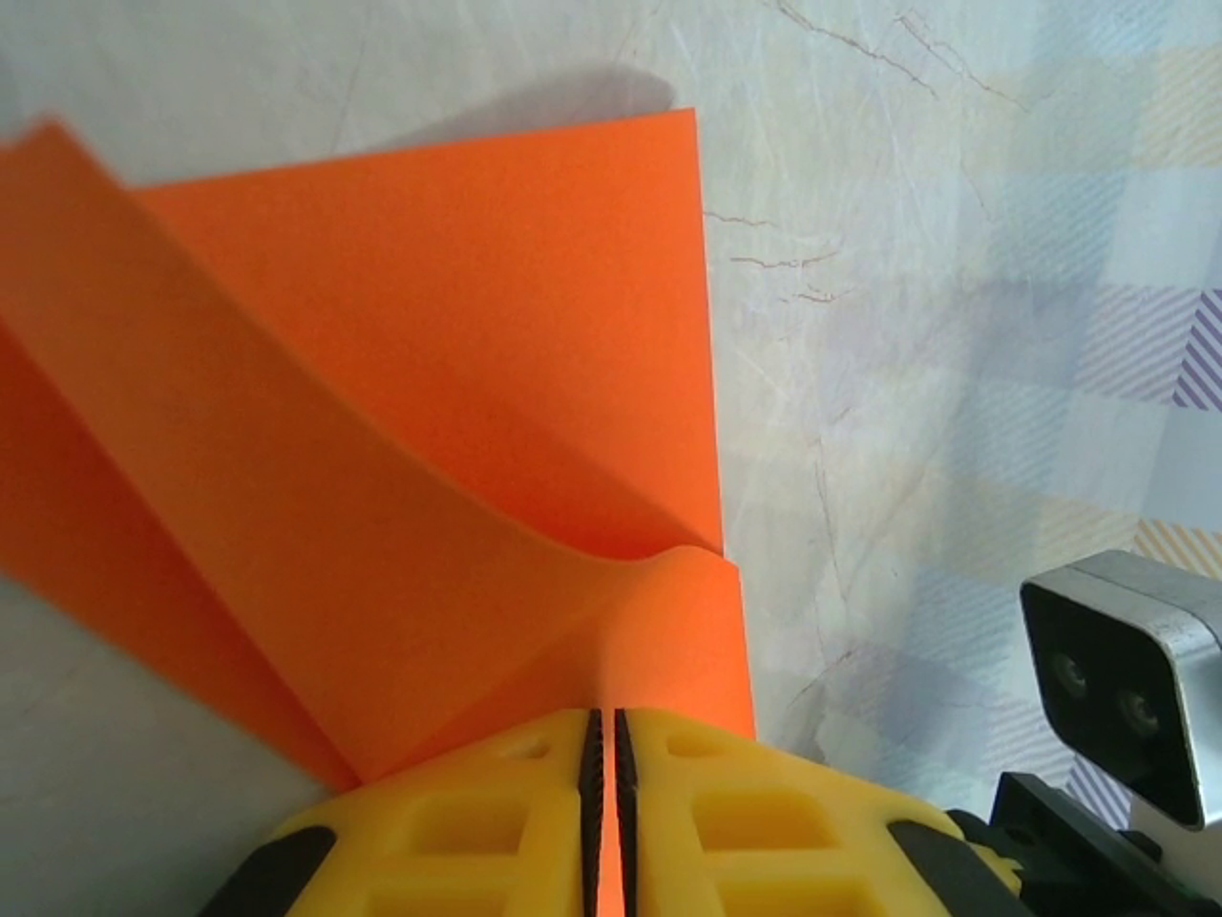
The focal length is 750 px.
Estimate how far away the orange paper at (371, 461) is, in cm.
6.7
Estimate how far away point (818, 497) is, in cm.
13.3
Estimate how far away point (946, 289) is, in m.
0.156
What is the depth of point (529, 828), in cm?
6.3
